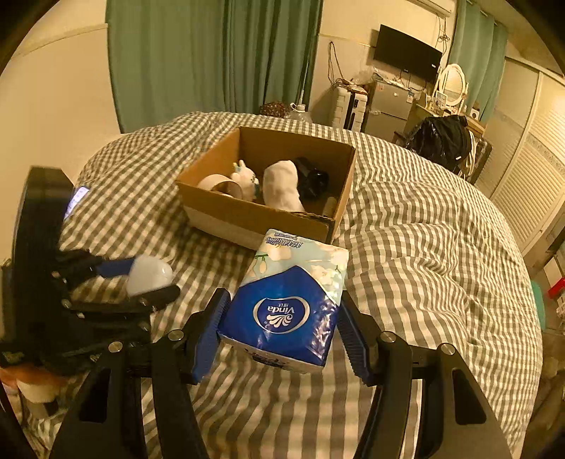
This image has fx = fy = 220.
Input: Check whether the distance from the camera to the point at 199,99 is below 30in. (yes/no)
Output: No.
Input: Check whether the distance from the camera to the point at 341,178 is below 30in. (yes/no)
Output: Yes.
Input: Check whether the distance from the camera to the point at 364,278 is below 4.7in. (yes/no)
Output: No.
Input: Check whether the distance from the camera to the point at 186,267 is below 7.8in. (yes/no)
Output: No.
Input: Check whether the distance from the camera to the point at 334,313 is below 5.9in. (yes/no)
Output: Yes.
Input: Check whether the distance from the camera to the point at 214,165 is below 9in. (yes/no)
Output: No.
